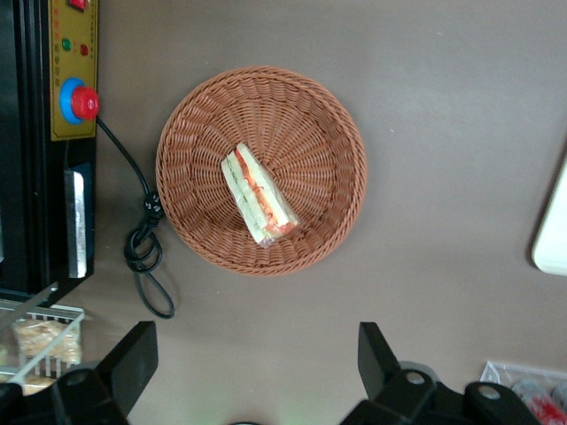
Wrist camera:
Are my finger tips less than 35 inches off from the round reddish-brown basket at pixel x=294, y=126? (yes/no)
Yes.
